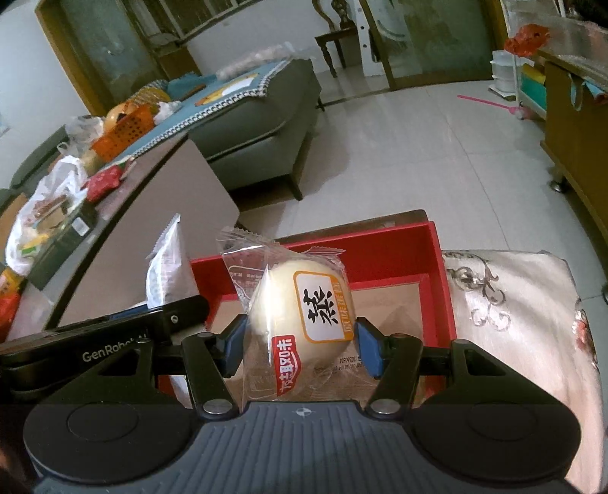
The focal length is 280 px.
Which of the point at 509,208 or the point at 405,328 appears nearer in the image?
the point at 405,328

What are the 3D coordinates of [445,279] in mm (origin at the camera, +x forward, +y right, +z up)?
(184, 101, -16)

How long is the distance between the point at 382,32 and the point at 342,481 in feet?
5.990

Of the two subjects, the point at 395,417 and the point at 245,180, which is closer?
the point at 395,417

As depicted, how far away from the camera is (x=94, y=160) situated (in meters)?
0.932

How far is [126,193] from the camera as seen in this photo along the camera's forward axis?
470mm

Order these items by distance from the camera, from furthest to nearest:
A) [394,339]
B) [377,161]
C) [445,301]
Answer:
[377,161]
[445,301]
[394,339]

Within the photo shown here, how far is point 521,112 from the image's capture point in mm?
783

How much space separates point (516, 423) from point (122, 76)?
259.3 centimetres

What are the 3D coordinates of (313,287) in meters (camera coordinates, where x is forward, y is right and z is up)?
(0.130, 0.005, -0.014)

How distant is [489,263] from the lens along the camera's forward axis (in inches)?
9.81

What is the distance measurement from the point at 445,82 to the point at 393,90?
32.3 cm

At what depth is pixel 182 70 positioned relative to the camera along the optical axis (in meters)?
2.307

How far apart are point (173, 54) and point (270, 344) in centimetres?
325.8

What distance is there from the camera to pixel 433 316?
23.5cm

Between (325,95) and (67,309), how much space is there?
189.8 cm

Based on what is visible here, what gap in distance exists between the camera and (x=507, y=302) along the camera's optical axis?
0.211m

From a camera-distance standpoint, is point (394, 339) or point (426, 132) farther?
point (426, 132)

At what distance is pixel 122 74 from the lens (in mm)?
1551

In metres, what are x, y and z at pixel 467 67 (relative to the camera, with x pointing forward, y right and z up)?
(1.142, 0.934, 1.085)

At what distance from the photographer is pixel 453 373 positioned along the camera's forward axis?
6.7cm

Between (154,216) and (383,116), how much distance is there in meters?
1.117

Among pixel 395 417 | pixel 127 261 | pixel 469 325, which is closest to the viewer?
pixel 395 417
